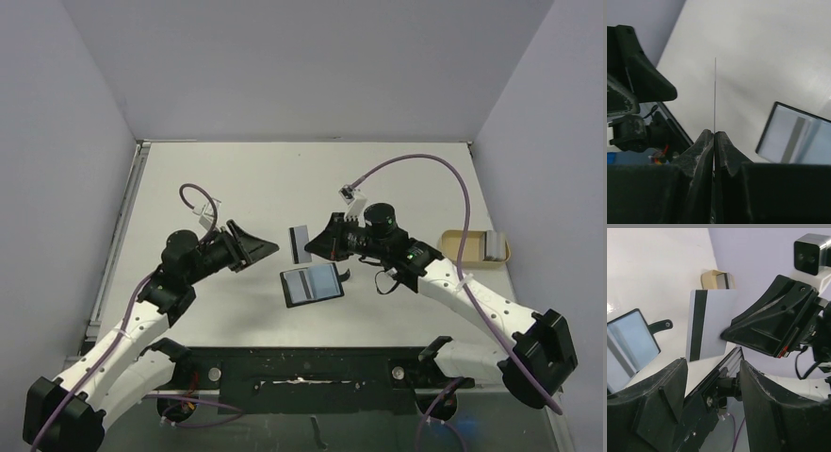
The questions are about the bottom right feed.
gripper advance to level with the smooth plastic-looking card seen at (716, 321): 6 centimeters
